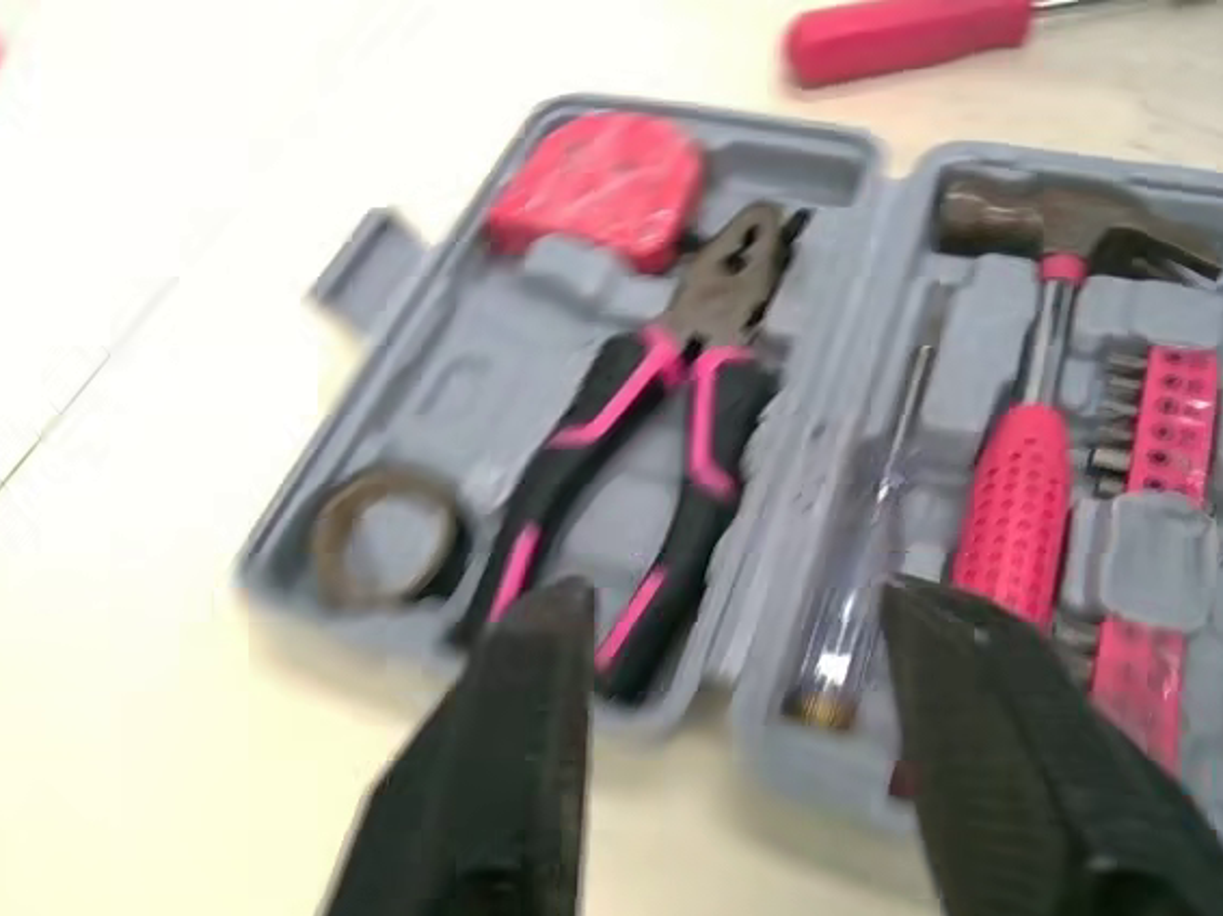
Taking x to grow rightward, would the offset dx = x_centre - x_object for the tape roll be positive or negative?
[A] positive
[B] negative

A

If the robot turned its wrist camera as little as possible so that the tape roll ended up dead centre, would it turn left or right?
[A] right
[B] left

B

